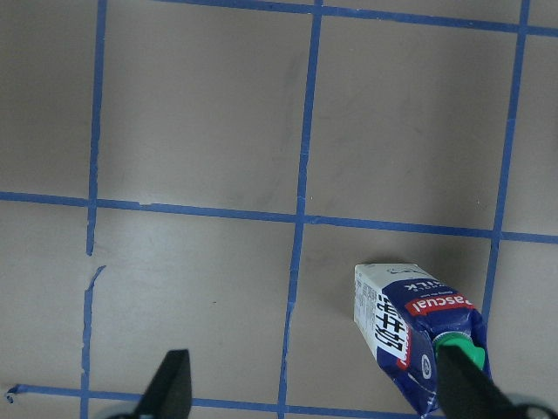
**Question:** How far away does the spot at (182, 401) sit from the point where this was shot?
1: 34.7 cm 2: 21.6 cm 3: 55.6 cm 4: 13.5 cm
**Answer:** 4

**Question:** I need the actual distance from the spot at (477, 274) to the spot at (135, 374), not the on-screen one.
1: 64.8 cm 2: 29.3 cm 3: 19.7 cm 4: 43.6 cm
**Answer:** 4

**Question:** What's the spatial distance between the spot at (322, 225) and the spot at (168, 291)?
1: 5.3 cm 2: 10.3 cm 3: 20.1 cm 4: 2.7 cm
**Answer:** 3

